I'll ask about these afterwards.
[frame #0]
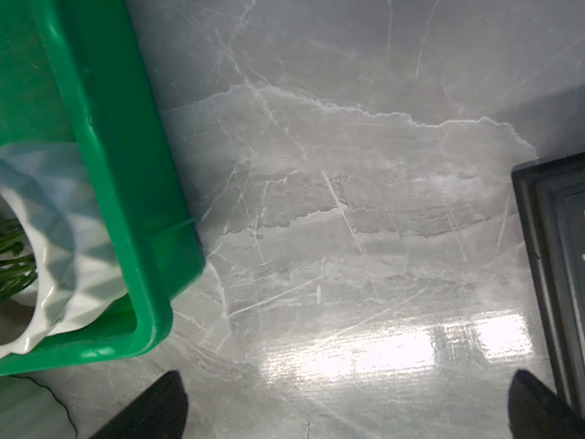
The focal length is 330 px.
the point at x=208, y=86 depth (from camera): 20.3 centimeters
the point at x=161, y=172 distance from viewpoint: 20.5 centimeters
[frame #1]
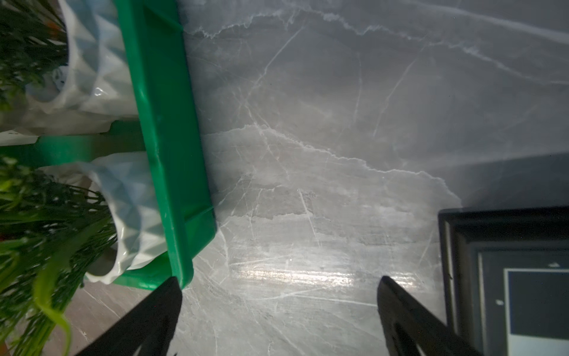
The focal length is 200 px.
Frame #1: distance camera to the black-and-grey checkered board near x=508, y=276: 10.3 centimeters
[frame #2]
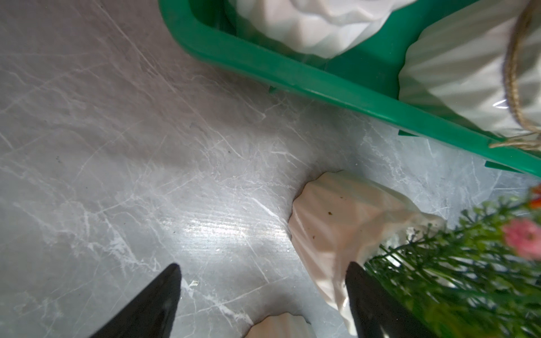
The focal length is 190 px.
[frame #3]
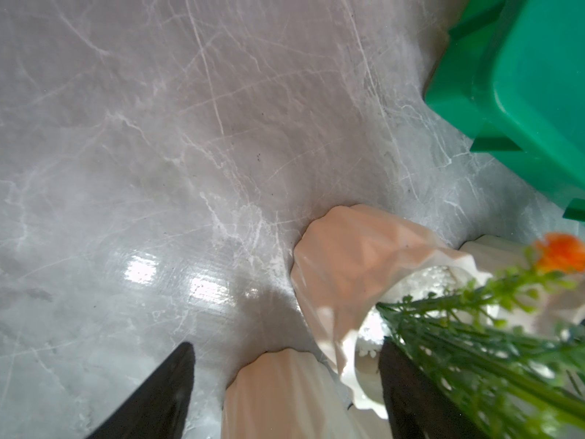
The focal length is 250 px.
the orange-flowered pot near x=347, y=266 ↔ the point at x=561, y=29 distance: 24.3 centimeters
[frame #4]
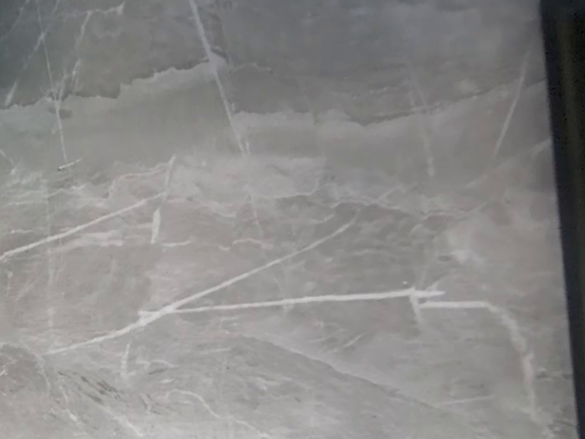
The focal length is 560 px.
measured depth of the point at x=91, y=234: 19.5 centimeters
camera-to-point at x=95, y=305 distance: 19.6 centimeters
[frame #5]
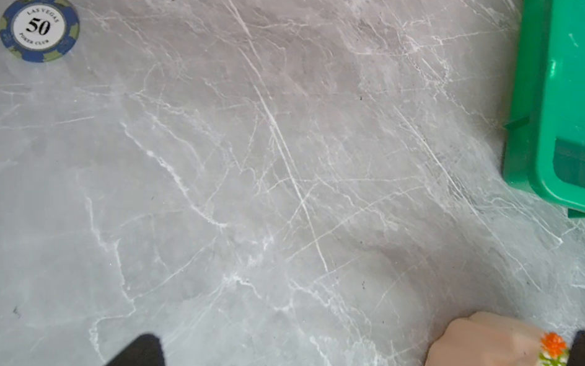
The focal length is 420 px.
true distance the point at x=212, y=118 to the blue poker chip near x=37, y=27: 11.1 centimeters
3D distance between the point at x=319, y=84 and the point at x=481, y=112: 12.0 centimeters
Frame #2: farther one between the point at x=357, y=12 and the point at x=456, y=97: the point at x=456, y=97
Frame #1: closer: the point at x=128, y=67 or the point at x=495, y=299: the point at x=495, y=299
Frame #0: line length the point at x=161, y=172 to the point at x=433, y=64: 16.2 centimeters
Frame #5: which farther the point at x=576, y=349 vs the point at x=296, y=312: the point at x=296, y=312
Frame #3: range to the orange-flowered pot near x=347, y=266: 12.0 centimeters
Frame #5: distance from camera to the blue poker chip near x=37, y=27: 26.8 centimeters
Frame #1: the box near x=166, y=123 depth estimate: 15.2 centimeters
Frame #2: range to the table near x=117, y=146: 13.6 centimeters
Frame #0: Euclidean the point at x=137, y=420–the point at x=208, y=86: 16.7 centimeters
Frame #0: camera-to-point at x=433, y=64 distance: 15.6 centimeters
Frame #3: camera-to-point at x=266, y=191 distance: 16.1 centimeters
